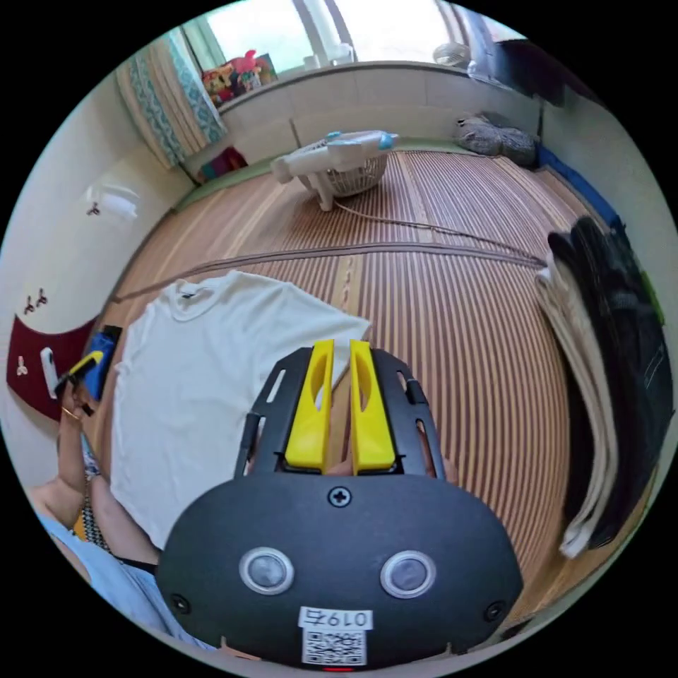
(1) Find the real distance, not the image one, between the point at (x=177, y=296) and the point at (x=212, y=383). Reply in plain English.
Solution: That's roughly 12.7 inches.
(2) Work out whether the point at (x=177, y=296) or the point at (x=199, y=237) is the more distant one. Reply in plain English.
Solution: The farther one is the point at (x=199, y=237).
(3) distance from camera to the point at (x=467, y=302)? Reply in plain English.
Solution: Approximately 11.0 inches.
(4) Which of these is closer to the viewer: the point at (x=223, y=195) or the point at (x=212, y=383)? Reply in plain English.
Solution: Closer: the point at (x=212, y=383)
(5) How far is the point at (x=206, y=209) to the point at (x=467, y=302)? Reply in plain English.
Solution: Looks like 50.0 inches.
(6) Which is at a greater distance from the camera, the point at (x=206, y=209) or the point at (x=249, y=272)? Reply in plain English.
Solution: Looks like the point at (x=206, y=209).
